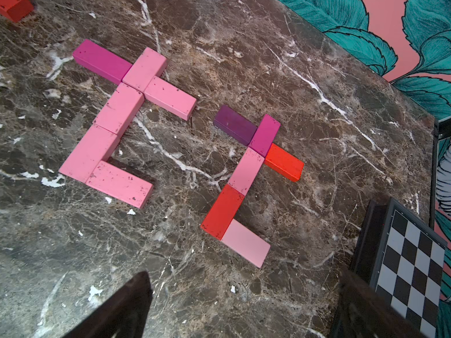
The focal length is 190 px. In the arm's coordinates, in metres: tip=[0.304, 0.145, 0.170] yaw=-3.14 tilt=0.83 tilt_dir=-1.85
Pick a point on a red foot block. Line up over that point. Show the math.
Red foot block: pixel (220, 216)
Going straight down, the gripper lands at: (207, 255)
Error right in the picture: about 0.012 m
Error up in the picture: about 0.044 m
Picture right, in the arm's axes = (cos(yaw), sin(yaw)) = (cos(-3.14), sin(-3.14)) = (-1.000, -0.002)
Picture up, in the arm's axes = (-sin(yaw), cos(yaw)) = (0.002, -1.000)
Move = error right * picture right + error up * picture up = 0.012 * (-1.000, -0.002) + 0.044 * (0.002, -1.000) = (-0.012, -0.044) m
New position = tip + move = (0.304, 0.145) + (-0.012, -0.044) = (0.292, 0.101) m
Distance to move = sqrt((-0.012)^2 + (-0.044)^2) = 0.046 m
Lined up already (within 0.02 m)? 0.046 >= 0.02, so no
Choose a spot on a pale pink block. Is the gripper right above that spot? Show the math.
Pale pink block: pixel (241, 240)
Going straight down, the gripper lands at: (207, 255)
Error right in the picture: about 0.040 m
Error up in the picture: about 0.018 m
Picture right, in the arm's axes = (cos(yaw), sin(yaw)) = (cos(-3.14), sin(-3.14)) = (-1.000, -0.002)
Picture up, in the arm's axes = (-sin(yaw), cos(yaw)) = (0.002, -1.000)
Move = error right * picture right + error up * picture up = 0.040 * (-1.000, -0.002) + 0.018 * (0.002, -1.000) = (-0.040, -0.018) m
New position = tip + move = (0.304, 0.145) + (-0.040, -0.018) = (0.264, 0.127) m
Distance to move = sqrt((-0.040)^2 + (-0.018)^2) = 0.044 m
Lined up (within 0.02 m)? 0.044 >= 0.02, so no
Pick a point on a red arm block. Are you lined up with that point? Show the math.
Red arm block: pixel (14, 5)
Going straight down, the gripper lands at: (207, 255)
Error right in the picture: about -0.247 m
Error up in the picture: about 0.260 m
Picture right, in the arm's axes = (cos(yaw), sin(yaw)) = (cos(-3.14), sin(-3.14)) = (-1.000, -0.002)
Picture up, in the arm's axes = (-sin(yaw), cos(yaw)) = (0.002, -1.000)
Move = error right * picture right + error up * picture up = -0.247 * (-1.000, -0.002) + 0.260 * (0.002, -1.000) = (0.248, -0.260) m
New position = tip + move = (0.304, 0.145) + (0.248, -0.260) = (0.552, -0.115) m
Distance to move = sqrt(0.248^2 + (-0.260)^2) = 0.359 m
Lined up (within 0.02 m)? 0.359 >= 0.02, so no
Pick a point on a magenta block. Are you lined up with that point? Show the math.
Magenta block: pixel (103, 62)
Going straight down, the gripper lands at: (207, 255)
Error right in the picture: about -0.148 m
Error up in the picture: about 0.213 m
Picture right, in the arm's axes = (cos(yaw), sin(yaw)) = (cos(-3.14), sin(-3.14)) = (-1.000, -0.002)
Picture up, in the arm's axes = (-sin(yaw), cos(yaw)) = (0.002, -1.000)
Move = error right * picture right + error up * picture up = -0.148 * (-1.000, -0.002) + 0.213 * (0.002, -1.000) = (0.148, -0.213) m
New position = tip + move = (0.304, 0.145) + (0.148, -0.213) = (0.452, -0.068) m
Distance to move = sqrt(0.148^2 + (-0.213)^2) = 0.259 m
Lined up (within 0.02 m)? 0.259 >= 0.02, so no
